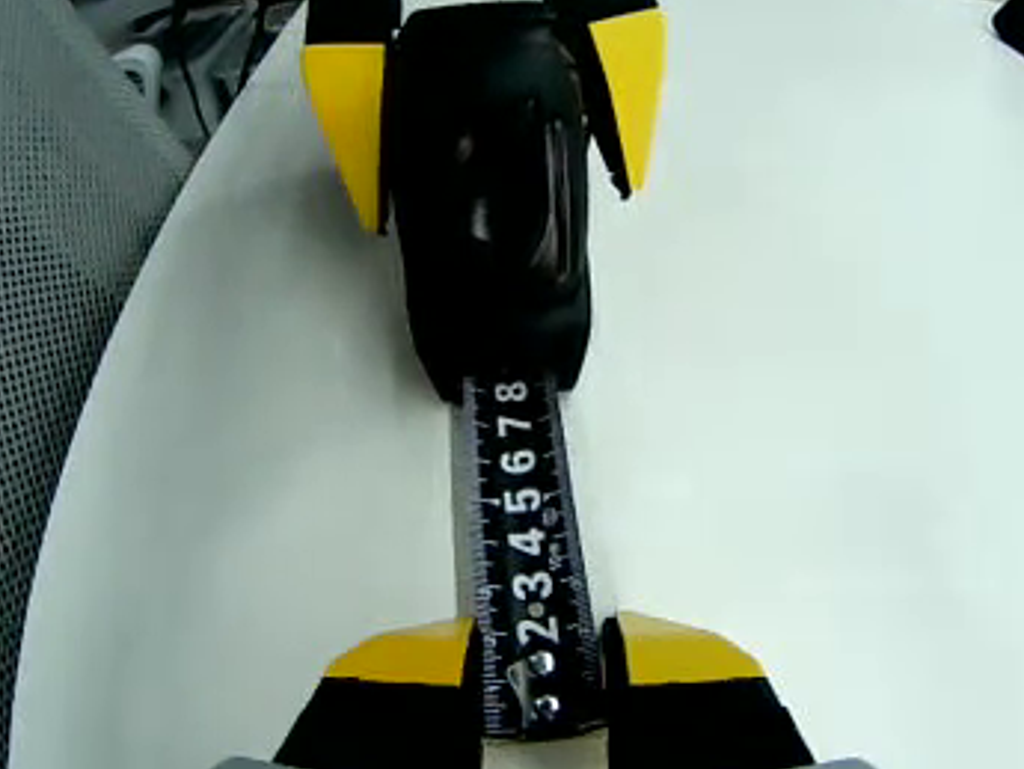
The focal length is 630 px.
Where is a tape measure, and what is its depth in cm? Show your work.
Position in the image: (523, 532)
Edges: (468, 563), (581, 553)
Apparent span = sqrt((581 - 468)**2 + (563 - 553)**2) = 113 px
Actual span ~ 2.4 cm
Depth = focal length * actual span / apparent span = 630 * 2.4 / 113 = 13.4 cm
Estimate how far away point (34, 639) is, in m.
0.12
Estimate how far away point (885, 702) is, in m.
0.10
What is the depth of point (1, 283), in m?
0.17
